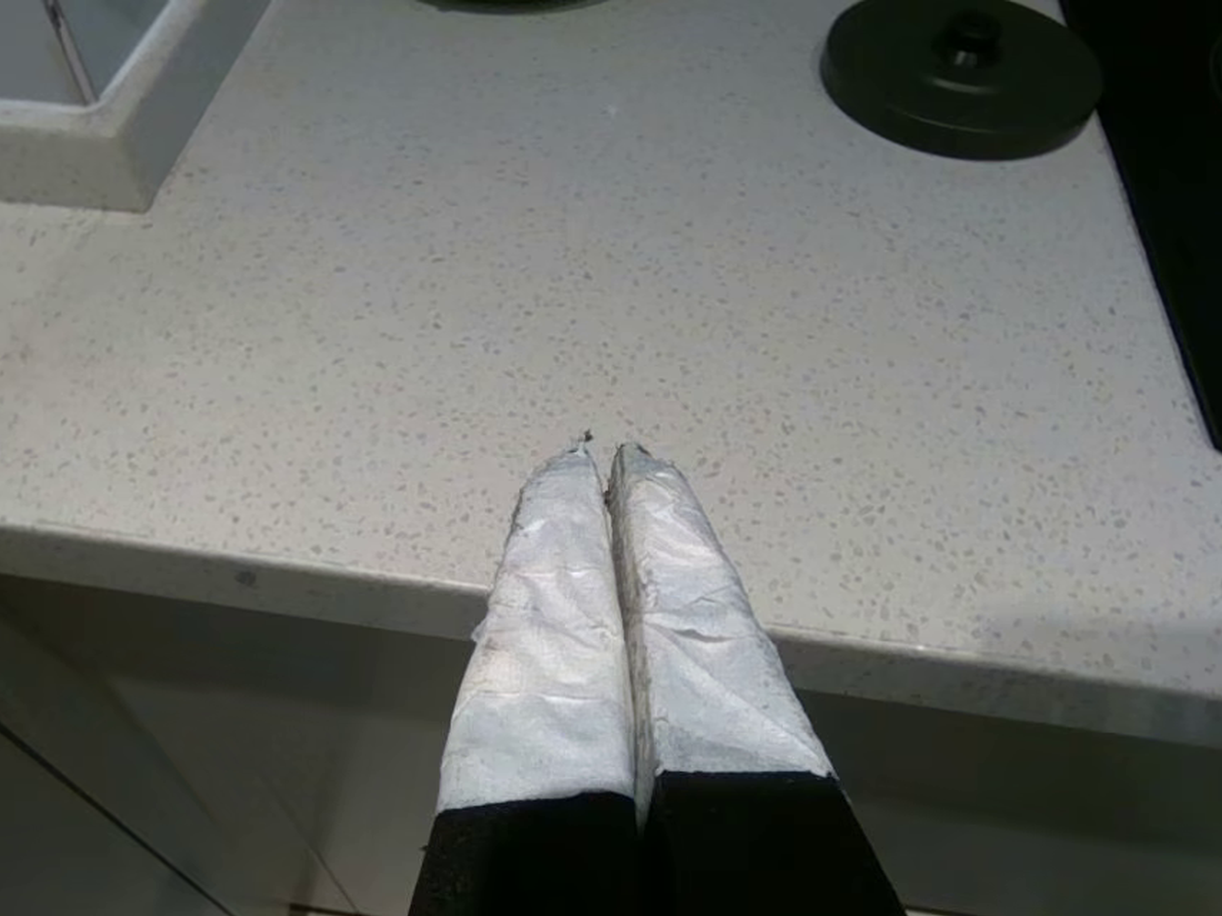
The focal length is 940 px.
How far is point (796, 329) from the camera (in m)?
0.395
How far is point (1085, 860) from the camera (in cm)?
50.6
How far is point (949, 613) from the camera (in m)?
0.320
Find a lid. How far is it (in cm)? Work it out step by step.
Pixel: (960, 76)
Opposite edges: (824, 80), (1101, 80)
Span in pixels = 1101 - 824 = 277 px
Physical span ~ 14.1 cm
Depth = focal length * physical span / span in pixels = 940 * 14.1 / 277 = 47.8 cm
